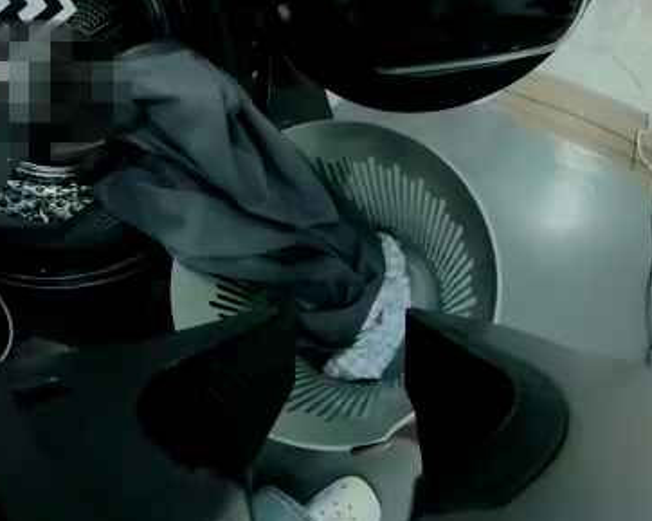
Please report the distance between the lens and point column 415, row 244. 482mm
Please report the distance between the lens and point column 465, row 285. 295mm
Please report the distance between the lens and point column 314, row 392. 368mm
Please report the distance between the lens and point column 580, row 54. 848mm
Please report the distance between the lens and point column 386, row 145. 311mm
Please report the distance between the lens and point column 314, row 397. 344mm
